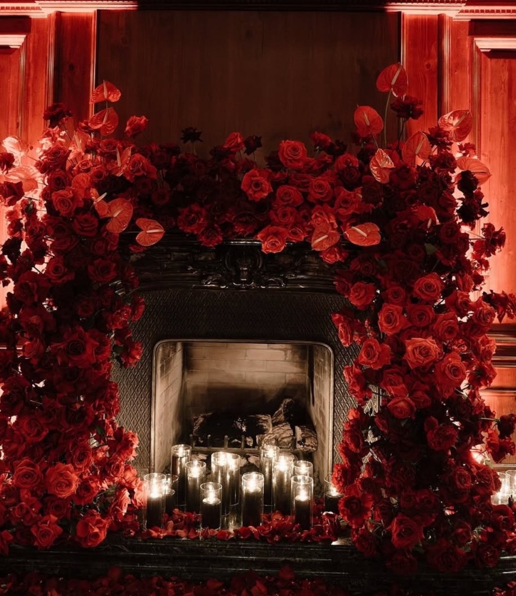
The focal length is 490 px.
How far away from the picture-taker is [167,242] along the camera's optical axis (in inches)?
90.0

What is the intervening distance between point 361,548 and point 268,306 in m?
1.23

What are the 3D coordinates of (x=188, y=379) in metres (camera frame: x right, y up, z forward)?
(-0.43, -0.50, 3.00)

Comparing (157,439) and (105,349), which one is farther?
(157,439)

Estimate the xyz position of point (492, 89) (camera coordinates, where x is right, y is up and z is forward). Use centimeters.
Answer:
(133, 118, 284)

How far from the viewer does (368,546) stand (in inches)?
76.2

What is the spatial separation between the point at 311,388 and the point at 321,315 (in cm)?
51

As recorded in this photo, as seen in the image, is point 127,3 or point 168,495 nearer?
point 168,495

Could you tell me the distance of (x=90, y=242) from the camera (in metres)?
2.05

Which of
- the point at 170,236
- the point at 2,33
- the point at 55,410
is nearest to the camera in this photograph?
the point at 55,410

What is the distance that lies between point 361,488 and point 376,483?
63 millimetres

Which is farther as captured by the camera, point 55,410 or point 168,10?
point 168,10

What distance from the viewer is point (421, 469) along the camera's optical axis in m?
1.97

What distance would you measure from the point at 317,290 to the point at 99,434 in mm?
1212

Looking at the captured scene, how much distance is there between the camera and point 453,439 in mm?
1854

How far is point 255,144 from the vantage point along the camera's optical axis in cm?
215

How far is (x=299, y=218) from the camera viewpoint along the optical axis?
2.04 metres

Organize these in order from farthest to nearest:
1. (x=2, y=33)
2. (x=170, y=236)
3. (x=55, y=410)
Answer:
1. (x=2, y=33)
2. (x=170, y=236)
3. (x=55, y=410)

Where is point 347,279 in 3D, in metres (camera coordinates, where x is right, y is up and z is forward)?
(0.39, 0.08, 2.14)

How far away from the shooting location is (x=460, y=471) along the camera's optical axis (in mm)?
1866

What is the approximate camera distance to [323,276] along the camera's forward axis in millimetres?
2385

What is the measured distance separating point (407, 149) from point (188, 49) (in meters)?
1.33

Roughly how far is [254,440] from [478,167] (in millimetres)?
1875
